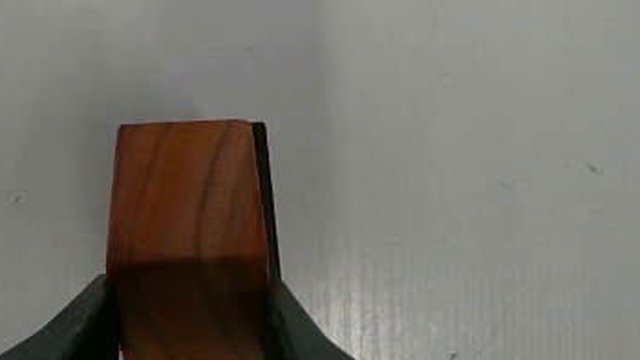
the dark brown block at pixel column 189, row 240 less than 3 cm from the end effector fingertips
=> yes
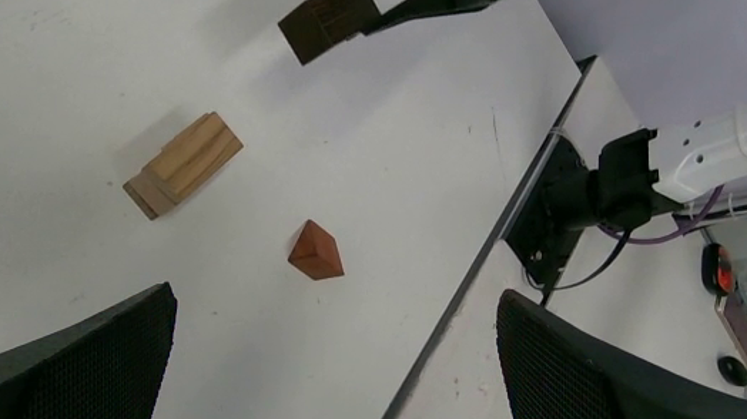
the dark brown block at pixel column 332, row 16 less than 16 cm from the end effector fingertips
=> no
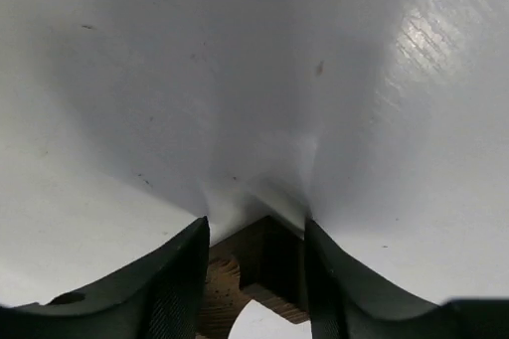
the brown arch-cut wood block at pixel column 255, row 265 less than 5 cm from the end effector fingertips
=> yes
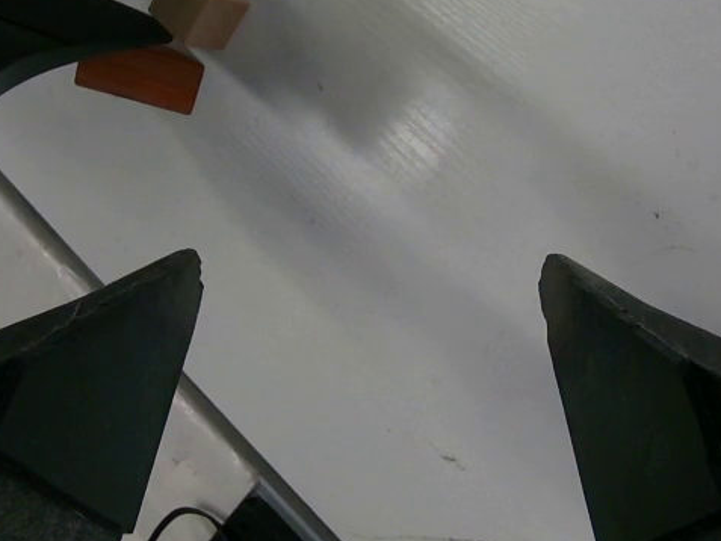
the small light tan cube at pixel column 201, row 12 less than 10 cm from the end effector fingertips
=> no
